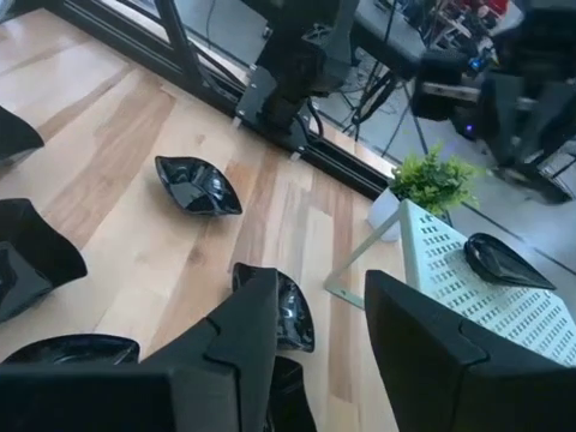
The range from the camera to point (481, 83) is 330 millimeters.
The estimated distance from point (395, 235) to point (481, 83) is 315 millimeters.
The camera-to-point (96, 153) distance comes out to 422 millimeters.
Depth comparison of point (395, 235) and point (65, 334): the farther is point (395, 235).
